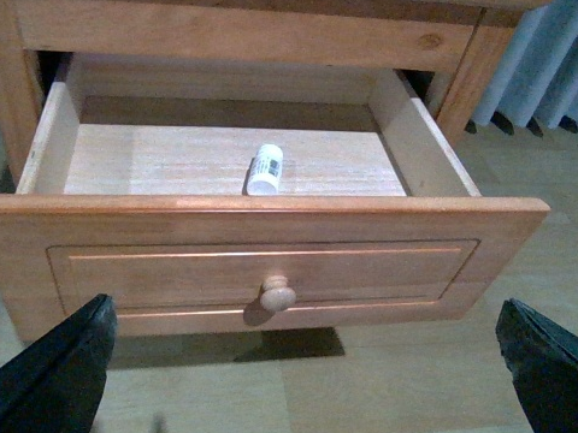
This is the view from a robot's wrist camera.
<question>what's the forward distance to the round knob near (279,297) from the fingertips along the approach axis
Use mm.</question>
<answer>178</answer>
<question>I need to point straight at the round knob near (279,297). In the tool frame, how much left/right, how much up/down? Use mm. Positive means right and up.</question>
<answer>4, -143</answer>
